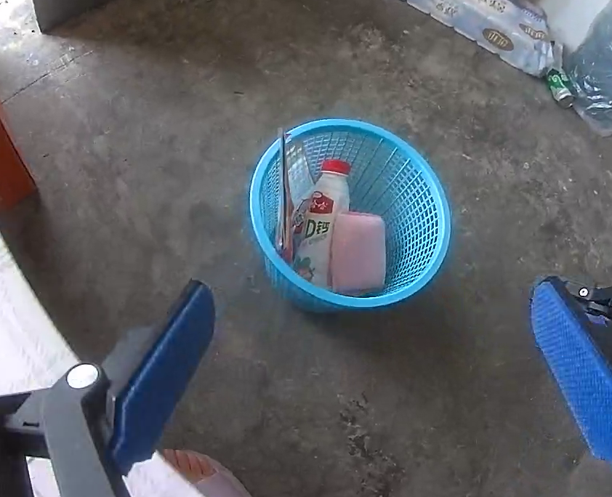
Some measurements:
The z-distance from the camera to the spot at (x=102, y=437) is 0.069 meters.
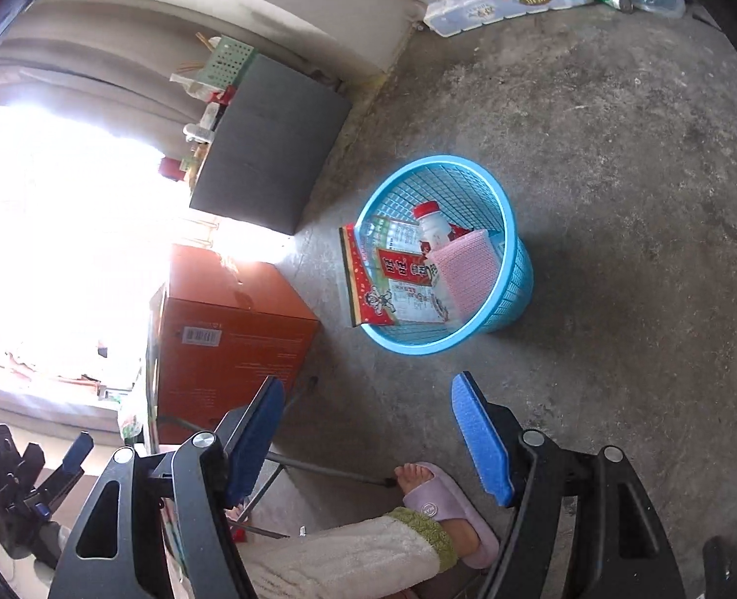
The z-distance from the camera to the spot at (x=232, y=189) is 0.856 meters.
